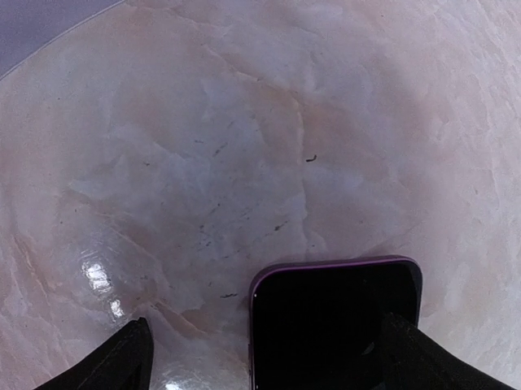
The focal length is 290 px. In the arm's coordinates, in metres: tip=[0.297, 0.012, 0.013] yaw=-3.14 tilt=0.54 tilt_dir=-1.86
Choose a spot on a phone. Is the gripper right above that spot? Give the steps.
Phone: at (334, 318)
Where the gripper would land: (264, 337)
Error right in the image: about 0.026 m
Error up in the image: about 0.005 m
Image right, in the arm's axes = (cos(yaw), sin(yaw)) = (cos(-3.14), sin(-3.14)) = (-1.000, -0.002)
Image up, in the arm's axes = (-sin(yaw), cos(yaw)) = (0.002, -1.000)
Move = error right * image right + error up * image up = 0.026 * (-1.000, -0.002) + 0.005 * (0.002, -1.000) = (-0.026, -0.005) m
New position = tip + move = (0.297, 0.012) + (-0.026, -0.005) = (0.271, 0.007) m
Distance to move = sqrt((-0.026)^2 + (-0.005)^2) = 0.026 m
Lined up (within 0.02 m)? 0.026 >= 0.02, so no
